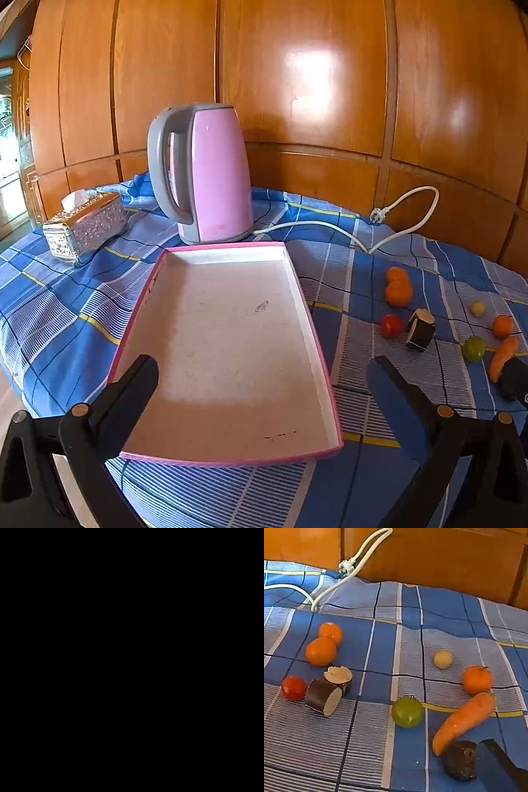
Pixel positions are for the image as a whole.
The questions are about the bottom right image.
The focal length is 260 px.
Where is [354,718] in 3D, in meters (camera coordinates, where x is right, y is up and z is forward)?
(-0.044, -0.063, 0.268)

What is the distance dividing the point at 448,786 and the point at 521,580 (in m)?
0.49

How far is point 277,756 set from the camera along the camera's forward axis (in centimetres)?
21.2

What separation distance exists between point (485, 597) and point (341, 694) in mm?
420

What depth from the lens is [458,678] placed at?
1.115ft

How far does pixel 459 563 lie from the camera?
50.7cm

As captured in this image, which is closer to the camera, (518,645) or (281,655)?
(281,655)

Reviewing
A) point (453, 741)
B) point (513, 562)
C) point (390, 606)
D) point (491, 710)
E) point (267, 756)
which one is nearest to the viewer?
point (267, 756)

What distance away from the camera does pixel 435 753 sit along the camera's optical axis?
24.5cm

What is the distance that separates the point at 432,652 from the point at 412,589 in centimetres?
18.2

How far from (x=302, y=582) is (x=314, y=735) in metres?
0.37

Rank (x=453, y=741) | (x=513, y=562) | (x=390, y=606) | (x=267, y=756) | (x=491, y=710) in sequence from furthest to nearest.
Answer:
(x=513, y=562), (x=390, y=606), (x=491, y=710), (x=453, y=741), (x=267, y=756)

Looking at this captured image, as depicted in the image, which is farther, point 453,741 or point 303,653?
point 303,653

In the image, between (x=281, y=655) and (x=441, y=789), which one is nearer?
(x=441, y=789)

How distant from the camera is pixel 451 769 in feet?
0.72

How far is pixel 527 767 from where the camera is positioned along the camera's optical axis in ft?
0.78

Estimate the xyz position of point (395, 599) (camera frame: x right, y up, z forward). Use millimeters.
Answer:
(0, 113, 468)

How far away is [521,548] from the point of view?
47.4cm

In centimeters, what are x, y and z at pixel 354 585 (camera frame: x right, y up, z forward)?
(-8.1, 15.0, 49.2)

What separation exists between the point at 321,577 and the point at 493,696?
40.8 cm

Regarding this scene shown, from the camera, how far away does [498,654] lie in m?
0.39

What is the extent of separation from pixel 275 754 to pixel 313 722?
0.06 m

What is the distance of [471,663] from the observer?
0.37m
